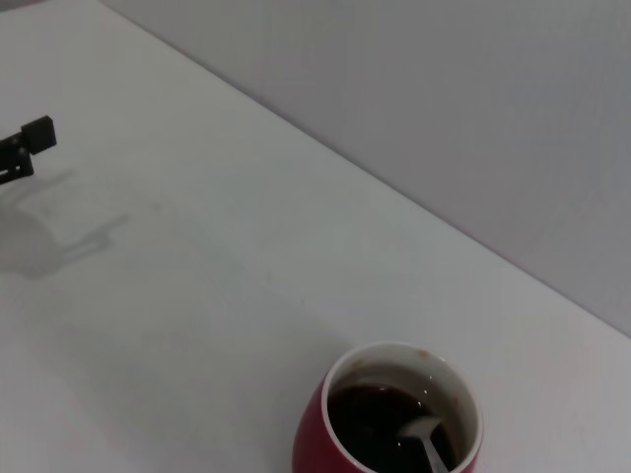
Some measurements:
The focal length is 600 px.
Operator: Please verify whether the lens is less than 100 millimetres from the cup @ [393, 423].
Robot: Nope.
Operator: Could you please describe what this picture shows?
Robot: A dark red cup with a pale interior holds something dark and a light-coloured utensil on a plain white surface, with part of a black object at the left edge.
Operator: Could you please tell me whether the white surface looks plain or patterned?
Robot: Plain, with soft shadows
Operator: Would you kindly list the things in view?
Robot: A cup, a spoon-like utensil, a partly visible black object, a pale surface
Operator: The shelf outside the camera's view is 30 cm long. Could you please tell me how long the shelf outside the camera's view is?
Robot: The shelf is 30 cm long.
